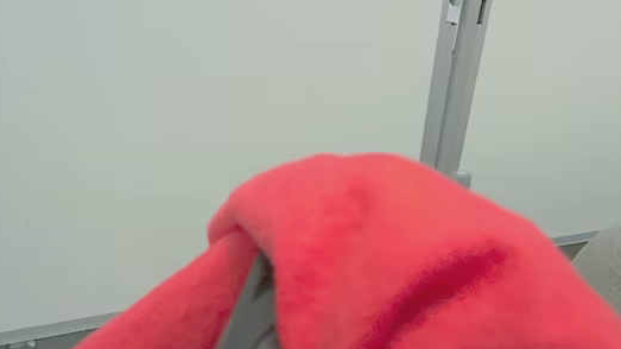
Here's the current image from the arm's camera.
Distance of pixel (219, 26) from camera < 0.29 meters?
No
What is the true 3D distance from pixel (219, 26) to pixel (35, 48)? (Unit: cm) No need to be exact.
Approximately 20 centimeters
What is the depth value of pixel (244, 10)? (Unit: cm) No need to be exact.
Approximately 68 centimeters
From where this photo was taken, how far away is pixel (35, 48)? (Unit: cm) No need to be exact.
Approximately 61 centimeters
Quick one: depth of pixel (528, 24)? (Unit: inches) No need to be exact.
Approximately 33 inches
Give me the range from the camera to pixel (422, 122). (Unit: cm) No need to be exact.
Approximately 84 centimeters
